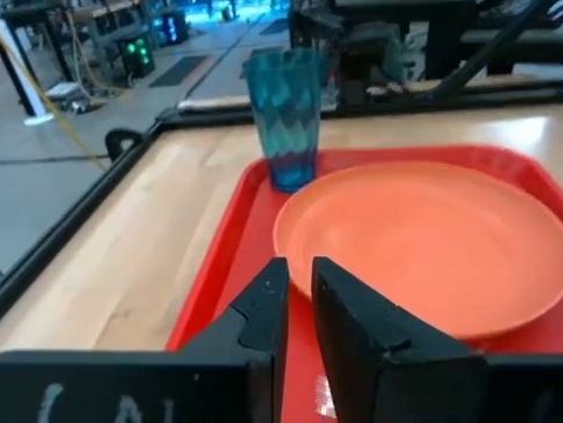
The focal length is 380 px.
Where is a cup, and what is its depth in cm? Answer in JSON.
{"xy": [284, 99], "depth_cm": 41.9}
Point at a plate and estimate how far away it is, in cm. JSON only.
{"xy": [436, 240], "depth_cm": 37.6}
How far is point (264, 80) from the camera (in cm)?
41.3
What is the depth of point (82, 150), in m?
3.112
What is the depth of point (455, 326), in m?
0.283
